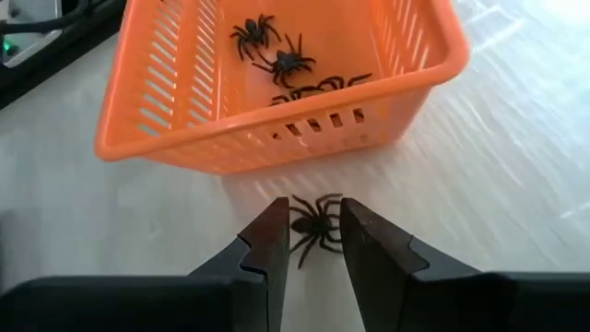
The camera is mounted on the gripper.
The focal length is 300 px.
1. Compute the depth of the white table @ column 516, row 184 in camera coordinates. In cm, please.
about 10.8 centimeters
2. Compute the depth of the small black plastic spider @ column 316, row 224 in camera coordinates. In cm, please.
about 12.4 centimeters
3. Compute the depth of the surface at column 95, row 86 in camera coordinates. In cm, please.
about 21.2 centimeters
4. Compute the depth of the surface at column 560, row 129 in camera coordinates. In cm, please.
about 11.1 centimeters
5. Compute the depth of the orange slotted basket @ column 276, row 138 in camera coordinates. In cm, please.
about 10.2 centimeters
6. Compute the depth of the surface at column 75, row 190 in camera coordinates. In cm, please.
about 17.7 centimeters
